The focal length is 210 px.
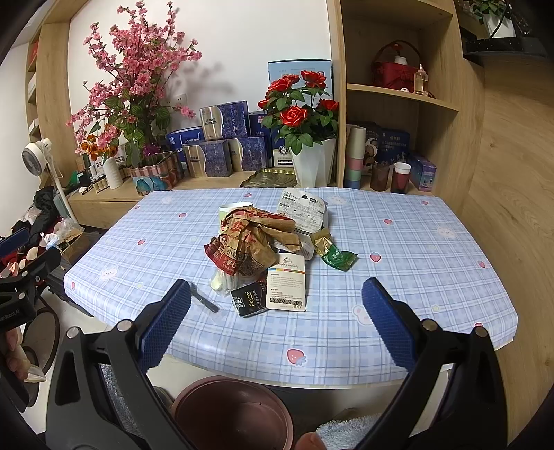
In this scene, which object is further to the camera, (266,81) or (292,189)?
(266,81)

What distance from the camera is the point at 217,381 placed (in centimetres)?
35.7

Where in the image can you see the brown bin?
[232, 414]

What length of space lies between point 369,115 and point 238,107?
1.905ft

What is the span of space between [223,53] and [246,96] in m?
0.28

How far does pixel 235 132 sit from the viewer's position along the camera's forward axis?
0.86m

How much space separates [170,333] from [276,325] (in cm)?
27.1

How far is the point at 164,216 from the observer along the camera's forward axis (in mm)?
633

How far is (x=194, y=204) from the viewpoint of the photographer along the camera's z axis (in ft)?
2.25

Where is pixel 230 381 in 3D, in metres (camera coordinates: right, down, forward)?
(-0.102, 0.348, 0.361)

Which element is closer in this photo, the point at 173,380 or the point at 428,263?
the point at 428,263

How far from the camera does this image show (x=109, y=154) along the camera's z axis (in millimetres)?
936

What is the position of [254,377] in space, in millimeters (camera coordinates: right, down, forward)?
(-35, 235, 258)

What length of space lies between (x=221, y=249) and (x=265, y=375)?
0.22 metres

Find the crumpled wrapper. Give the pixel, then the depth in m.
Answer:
(248,243), 0.349 m

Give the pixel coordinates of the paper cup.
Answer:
[223,214]

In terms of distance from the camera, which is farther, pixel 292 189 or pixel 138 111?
pixel 138 111

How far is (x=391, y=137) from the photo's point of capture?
794mm

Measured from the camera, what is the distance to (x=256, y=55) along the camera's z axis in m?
0.77

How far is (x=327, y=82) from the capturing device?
734 mm
